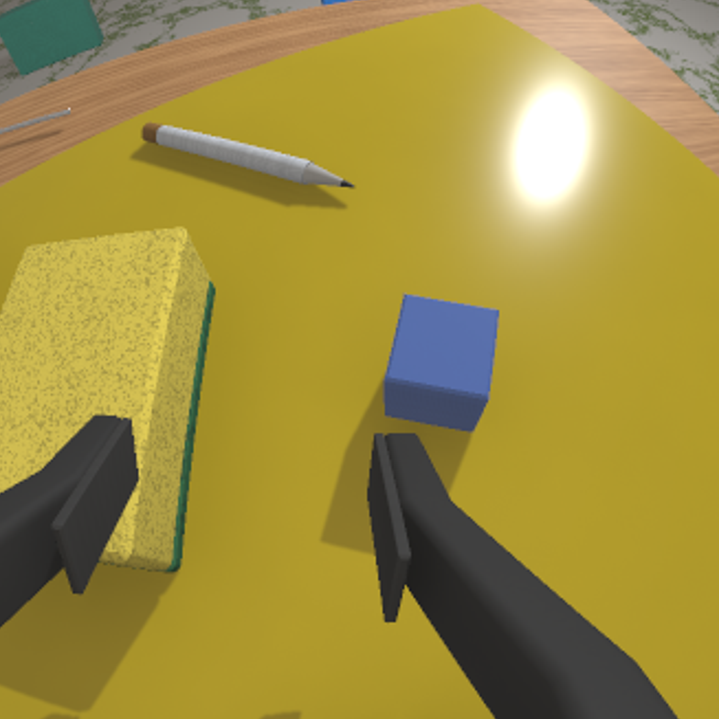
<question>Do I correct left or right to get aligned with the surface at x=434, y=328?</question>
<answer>right</answer>
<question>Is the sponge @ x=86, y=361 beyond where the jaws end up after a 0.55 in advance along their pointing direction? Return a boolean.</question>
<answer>true</answer>
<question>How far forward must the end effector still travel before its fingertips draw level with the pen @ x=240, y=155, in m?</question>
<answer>approximately 0.129 m</answer>
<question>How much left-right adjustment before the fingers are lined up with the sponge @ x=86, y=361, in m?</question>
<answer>0.049 m left</answer>
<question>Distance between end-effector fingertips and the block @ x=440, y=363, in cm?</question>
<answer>approximately 5.4 cm</answer>
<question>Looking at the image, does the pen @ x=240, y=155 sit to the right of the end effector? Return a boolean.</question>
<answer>false</answer>
